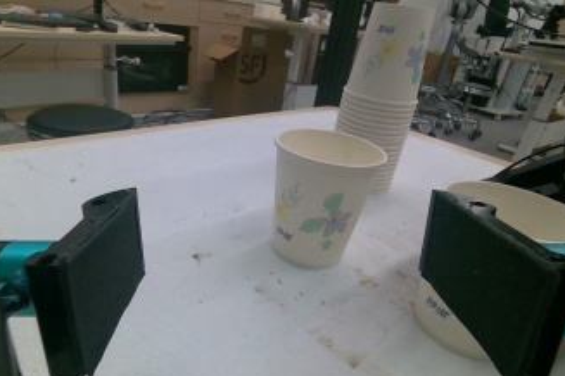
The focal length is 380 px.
> Measured against the held cup located at (527,202), does the standing cup located at (323,199) sit left or right in the frame?
[1] left [2] right
1
> With the gripper camera view in mind, would the standing cup located at (323,199) be wider than 78 millimetres?
[1] No [2] Yes
1
